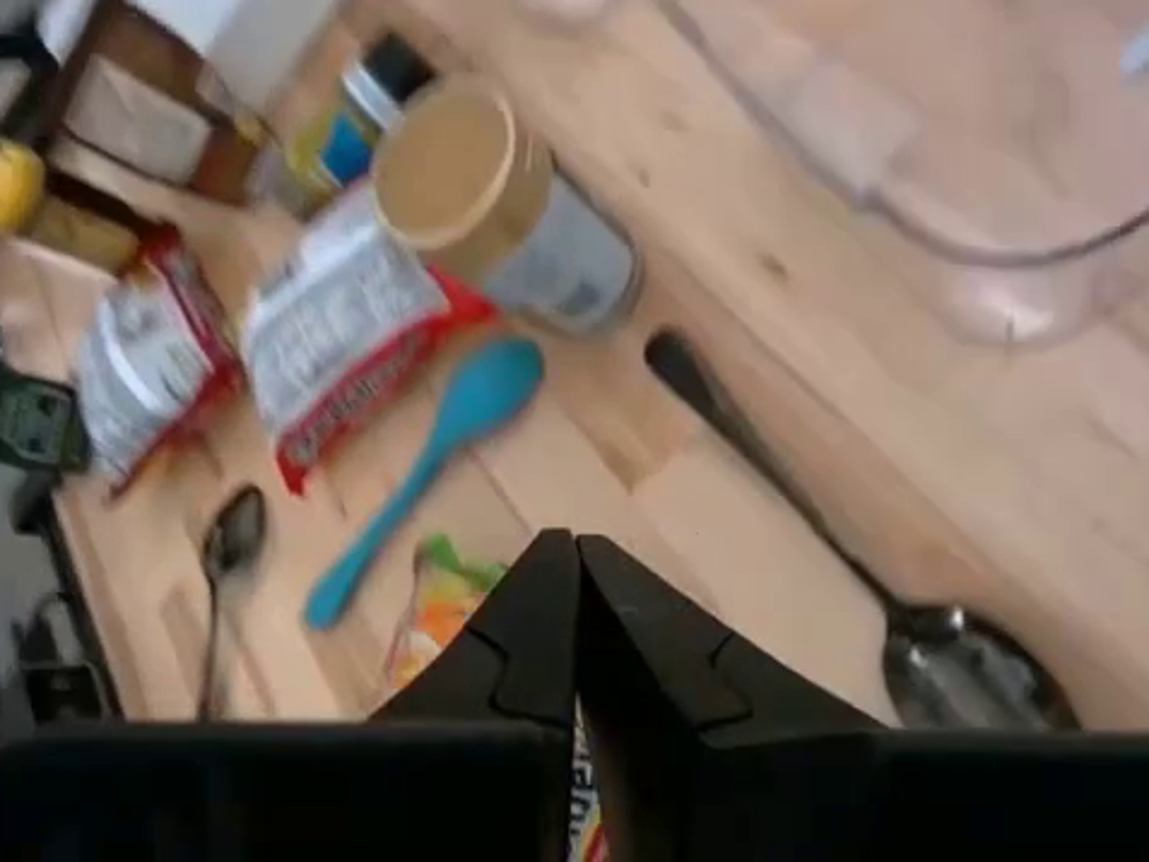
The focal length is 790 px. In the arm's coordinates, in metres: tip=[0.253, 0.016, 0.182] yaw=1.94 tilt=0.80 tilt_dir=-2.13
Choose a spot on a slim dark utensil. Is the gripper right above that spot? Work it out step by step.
Slim dark utensil: pixel (967, 680)
Where the gripper would land: (831, 604)
Offset right in the picture ≈ 0.039 m
Offset up in the picture ≈ -0.024 m
Picture right, in the arm's axes = (cos(yaw), sin(yaw)) = (cos(1.94), sin(1.94)) = (-0.361, 0.933)
Picture up, in the arm's axes = (-sin(yaw), cos(yaw)) = (-0.933, -0.361)
Move = offset right * picture right + offset up * picture up = 0.039 * (-0.361, 0.933) + (-0.024) * (-0.933, -0.361) = (0.008, 0.045) m
New position = tip + move = (0.253, 0.016) + (0.008, 0.045) = (0.261, 0.061) m
Distance to move = sqrt(0.008^2 + 0.045^2) = 0.046 m
Lined up (within 0.02 m)? 0.046 >= 0.02, so no
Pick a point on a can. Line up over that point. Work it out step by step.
Can: pixel (480, 203)
Where the gripper would land: (831, 604)
Offset right in the picture ≈ -0.075 m
Offset up in the picture ≈ 0.121 m
Picture right, in the arm's axes = (cos(yaw), sin(yaw)) = (cos(1.94), sin(1.94)) = (-0.361, 0.933)
Picture up, in the arm's axes = (-sin(yaw), cos(yaw)) = (-0.933, -0.361)
Move = offset right * picture right + offset up * picture up = -0.075 * (-0.361, 0.933) + 0.121 * (-0.933, -0.361) = (-0.086, -0.114) m
New position = tip + move = (0.253, 0.016) + (-0.086, -0.114) = (0.167, -0.098) m
Distance to move = sqrt((-0.086)^2 + (-0.114)^2) = 0.143 m
Lined up to begin with (within 0.02 m)? 0.143 >= 0.02, so no
